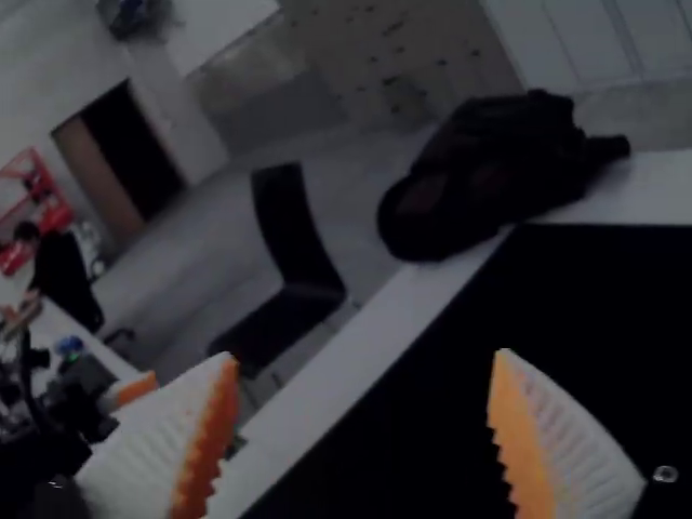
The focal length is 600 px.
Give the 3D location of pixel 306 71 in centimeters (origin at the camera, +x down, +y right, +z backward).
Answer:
(-193.9, -46.2, -555.3)

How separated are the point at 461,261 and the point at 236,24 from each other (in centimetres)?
549.5

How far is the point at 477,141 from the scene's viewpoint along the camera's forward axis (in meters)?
1.01

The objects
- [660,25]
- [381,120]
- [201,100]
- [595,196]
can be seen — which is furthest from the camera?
[201,100]

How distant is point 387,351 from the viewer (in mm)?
906

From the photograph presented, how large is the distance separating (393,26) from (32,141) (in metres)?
4.02

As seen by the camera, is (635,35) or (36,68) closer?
(635,35)

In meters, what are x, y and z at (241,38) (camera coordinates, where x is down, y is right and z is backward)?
(-2.481, -1.198, -5.857)

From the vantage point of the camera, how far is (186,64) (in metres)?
6.75

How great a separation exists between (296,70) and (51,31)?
3018mm

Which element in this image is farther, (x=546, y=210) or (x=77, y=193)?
(x=77, y=193)

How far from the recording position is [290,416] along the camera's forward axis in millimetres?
889

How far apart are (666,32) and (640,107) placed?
0.55m

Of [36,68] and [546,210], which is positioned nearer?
[546,210]

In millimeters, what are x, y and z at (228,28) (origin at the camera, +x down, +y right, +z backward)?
(-2593, -1341, -5808)

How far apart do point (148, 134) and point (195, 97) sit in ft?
2.79

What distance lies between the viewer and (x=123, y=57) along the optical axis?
6.23m

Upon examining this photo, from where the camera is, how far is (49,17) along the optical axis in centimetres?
541.9

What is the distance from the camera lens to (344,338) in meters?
1.01

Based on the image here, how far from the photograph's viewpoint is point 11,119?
5295 millimetres

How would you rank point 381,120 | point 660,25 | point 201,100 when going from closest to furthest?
point 660,25 → point 381,120 → point 201,100

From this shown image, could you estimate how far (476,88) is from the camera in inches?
173.70

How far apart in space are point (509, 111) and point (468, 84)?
3676 millimetres
